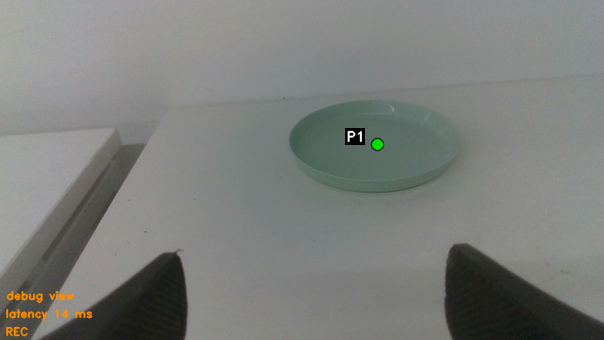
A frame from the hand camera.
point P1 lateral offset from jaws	3.2 in to the right.
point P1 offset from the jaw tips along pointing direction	14.1 in.
